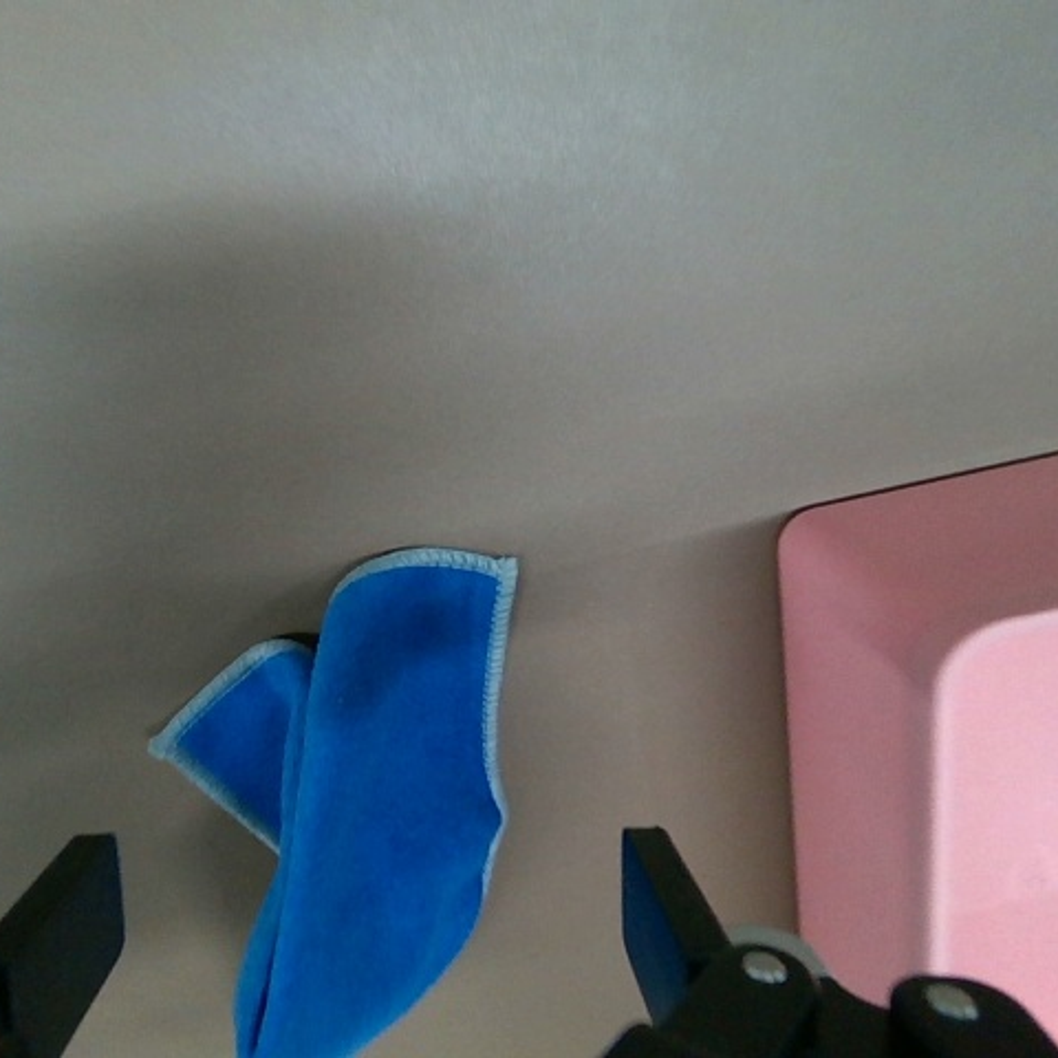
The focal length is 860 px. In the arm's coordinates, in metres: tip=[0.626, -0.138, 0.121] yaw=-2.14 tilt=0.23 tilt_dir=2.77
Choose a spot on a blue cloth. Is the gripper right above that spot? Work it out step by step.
Blue cloth: at (349, 750)
Where the gripper would land: (375, 594)
Error right in the picture: about -0.010 m
Error up in the picture: about -0.044 m
Picture right, in the arm's axes = (cos(yaw), sin(yaw)) = (cos(-2.14), sin(-2.14)) = (-0.539, -0.842)
Picture up, in the arm's axes = (-sin(yaw), cos(yaw)) = (0.842, -0.539)
Move = error right * picture right + error up * picture up = -0.010 * (-0.539, -0.842) + (-0.044) * (0.842, -0.539) = (-0.032, 0.032) m
Goal = tip + move = (0.626, -0.138) + (-0.032, 0.032) = (0.594, -0.106) m
Length of the move = sqrt((-0.032)^2 + 0.032^2) = 0.045 m
Lined up (within 0.02 m)? 0.045 >= 0.02, so no
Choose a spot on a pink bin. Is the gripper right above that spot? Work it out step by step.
Pink bin: at (957, 607)
Where the gripper would land: (375, 594)
Error right in the picture: about 0.143 m
Error up in the picture: about 0.024 m
Picture right, in the arm's axes = (cos(yaw), sin(yaw)) = (cos(-2.14), sin(-2.14)) = (-0.539, -0.842)
Picture up, in the arm's axes = (-sin(yaw), cos(yaw)) = (0.842, -0.539)
Move = error right * picture right + error up * picture up = 0.143 * (-0.539, -0.842) + 0.024 * (0.842, -0.539) = (-0.057, -0.133) m
Goal = tip + move = (0.626, -0.138) + (-0.057, -0.133) = (0.569, -0.271) m
Length of the move = sqrt((-0.057)^2 + (-0.133)^2) = 0.145 m
Lined up (within 0.02 m)? 0.145 >= 0.02, so no
